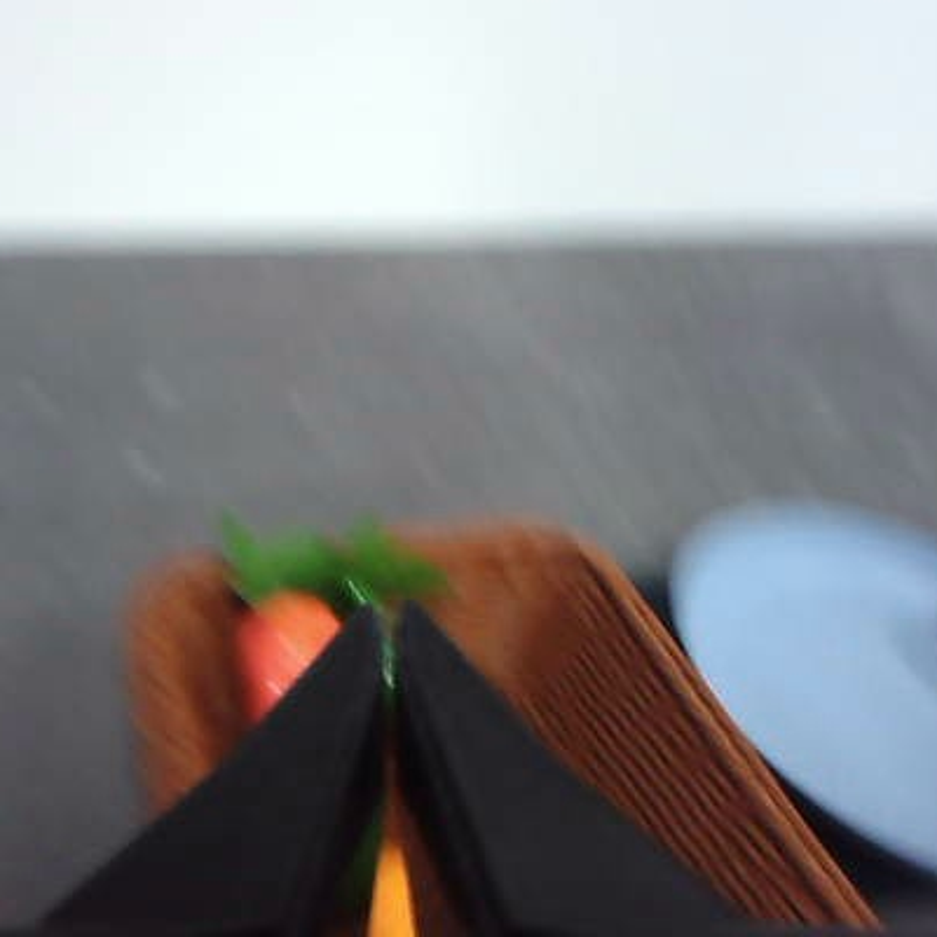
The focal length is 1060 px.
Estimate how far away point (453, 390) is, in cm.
65.5
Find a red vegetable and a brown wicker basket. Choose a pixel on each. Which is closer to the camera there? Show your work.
Red vegetable: pixel (286, 631), depth ≈ 36.9 cm
Brown wicker basket: pixel (542, 610), depth ≈ 44.3 cm
Comparison: 36.9 < 44.3
Answer: red vegetable
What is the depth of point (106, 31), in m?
0.708
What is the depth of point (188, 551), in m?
0.502
